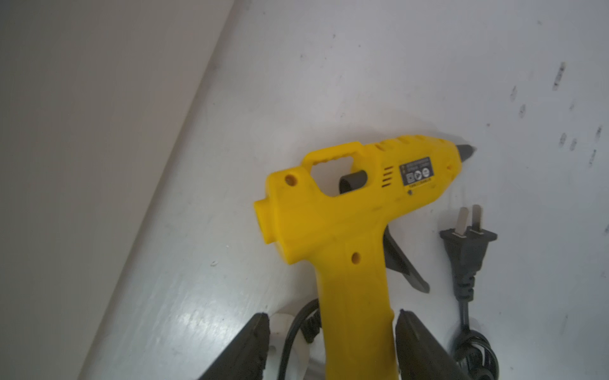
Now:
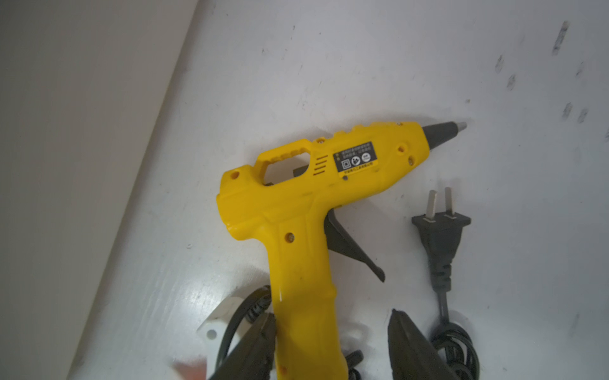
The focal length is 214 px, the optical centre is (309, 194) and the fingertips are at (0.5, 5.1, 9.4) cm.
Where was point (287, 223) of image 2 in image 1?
[353, 241]
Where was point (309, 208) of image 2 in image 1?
[375, 224]
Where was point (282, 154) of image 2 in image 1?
[332, 158]
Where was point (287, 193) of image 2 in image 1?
[357, 206]
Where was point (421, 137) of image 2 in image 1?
[459, 158]
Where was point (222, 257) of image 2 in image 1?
[252, 274]
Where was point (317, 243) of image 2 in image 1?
[381, 263]
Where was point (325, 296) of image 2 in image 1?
[386, 318]
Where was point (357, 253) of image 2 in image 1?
[408, 268]
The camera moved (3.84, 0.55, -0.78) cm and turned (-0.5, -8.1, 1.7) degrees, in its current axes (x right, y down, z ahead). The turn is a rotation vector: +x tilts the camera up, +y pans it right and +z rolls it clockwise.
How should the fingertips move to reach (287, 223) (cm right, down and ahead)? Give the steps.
Same point in image 1: (353, 241)
Lens distortion: small
With the camera's turn undone = (353, 241) rotated by (0.5, 8.1, -1.7) degrees = (387, 239)
Parallax in x = 387 - 287 = 100 px
Pixels from centre = 387 - 309 = 78 px
Depth = (focal length * move right - pixels from centre * move ahead) / parallax = (214 * 3.84 - 78 * (-0.78)) / 100 = (821.76 - (-60.84)) / 100 = 882.6 / 100 = 8.8 cm
Right of the camera = (x - centre x) * depth / focal length = (287 - 309) * 8.8 / 214 = -0.9 cm
Down from the camera = (y - centre y) * depth / focal length = (223 - 194) * 8.8 / 214 = 1.2 cm
Offset = (right, down, depth) - fingertips = (-0.9, 1.2, 8.8) - (0.5, 5.1, 9.4) = (-1.4, -3.9, -0.6) cm
Would the fingertips close on that exact spot? no
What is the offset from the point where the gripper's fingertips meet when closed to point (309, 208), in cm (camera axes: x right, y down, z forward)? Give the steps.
Same point in image 1: (375, 224)
Lens distortion: small
With the camera's turn undone = (375, 224) rotated by (0.5, 8.1, -1.7) degrees = (411, 221)
Parallax in x = 411 - 309 = 102 px
Pixels from centre = 411 - 309 = 102 px
Depth = (focal length * move right - pixels from centre * move ahead) / parallax = (214 * 3.84 - 102 * (-0.78)) / 102 = (821.76 - (-79.56)) / 102 = 901.32 / 102 = 8.8 cm
Right of the camera = (x - centre x) * depth / focal length = (309 - 309) * 8.8 / 214 = 0.0 cm
Down from the camera = (y - centre y) * depth / focal length = (208 - 194) * 8.8 / 214 = 0.6 cm
Offset = (right, down, depth) - fingertips = (0.0, 0.6, 8.8) - (0.5, 5.1, 9.4) = (-0.5, -4.5, -0.6) cm
Would the fingertips close on that exact spot? no
